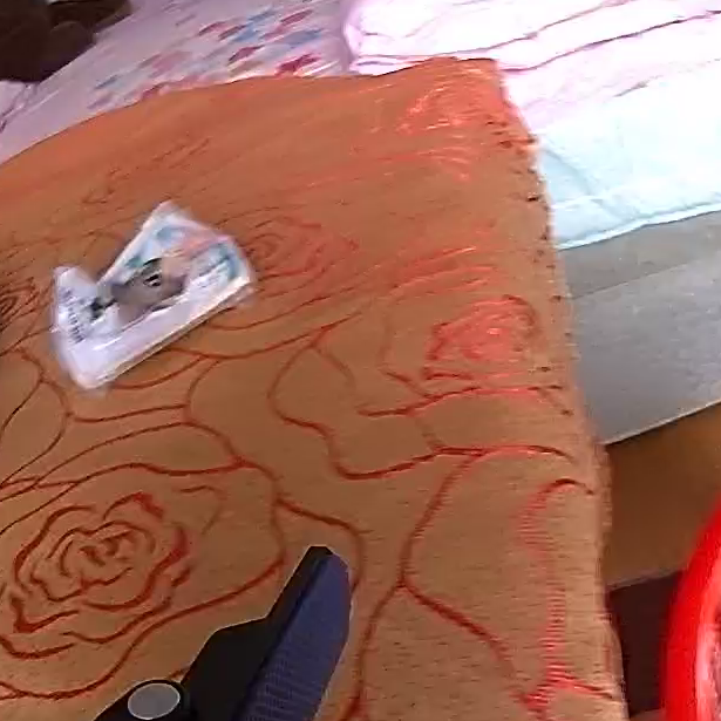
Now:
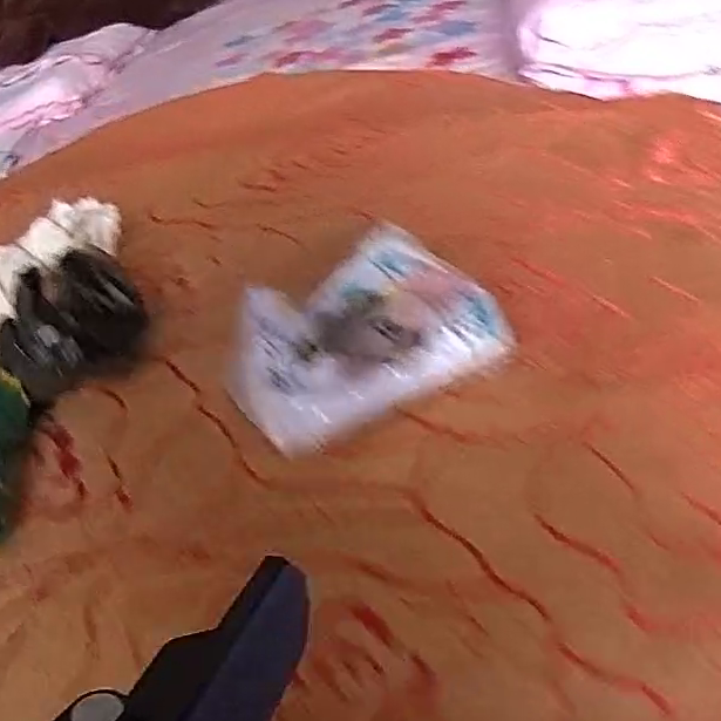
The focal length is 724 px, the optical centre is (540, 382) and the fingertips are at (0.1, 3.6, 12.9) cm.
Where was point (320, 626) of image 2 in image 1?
[110, 512]
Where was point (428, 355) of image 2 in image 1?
[187, 296]
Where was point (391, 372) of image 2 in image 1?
[159, 313]
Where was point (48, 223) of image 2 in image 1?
out of view
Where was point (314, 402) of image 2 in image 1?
[102, 346]
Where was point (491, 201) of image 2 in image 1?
[270, 175]
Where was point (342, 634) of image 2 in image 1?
[125, 515]
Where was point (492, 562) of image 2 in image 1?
[238, 447]
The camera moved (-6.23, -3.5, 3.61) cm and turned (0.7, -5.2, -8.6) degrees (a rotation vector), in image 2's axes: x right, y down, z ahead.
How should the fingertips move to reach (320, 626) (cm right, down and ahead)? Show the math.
Same point in image 1: (110, 512)
Lens distortion: significant, but it mostly cancels in the depth
Without the rotation = (110, 512) rotated by (-0.7, 5.2, 8.6) degrees = (179, 457)
Shift in y = 457 - 626 = -169 px
Pixels from centre = 457 - 382 = 75 px
Depth = (focal length · move down - pixels from centre · move ahead) / shift = (724 · (-3.5) - 75 · 3.61) / (-169) = (-2534 - 270.75) / (-169) = -2804.75 / (-169) = 16.6 cm
Right of the camera ≈ -5.4 cm
Down from the camera ≈ 6.0 cm
From the fingertips = (right, down, depth) - fingertips = (-5.4, 6.0, 16.6) - (0.1, 3.6, 12.9) = (-5.5, 2.4, 3.7) cm
Between the fingers? no
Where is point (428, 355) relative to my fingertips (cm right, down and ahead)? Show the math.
Same point in image 1: (187, 296)
Lens distortion: too large to triangulate
Depth by eye ≈ 19.8 cm
Right of the camera = (x - centre x) · depth / focal length = (428 - 540) · 19.8 / 724 = -3.1 cm
Down from the camera = (y - centre y) · depth / focal length = (355 - 382) · 19.8 / 724 = -0.7 cm
From the fingertips = (right, down, depth) - fingertips = (-3.1, -0.7, 19.8) - (0.1, 3.6, 12.9) = (-3.2, -4.3, 6.9) cm
Between the fingers? no
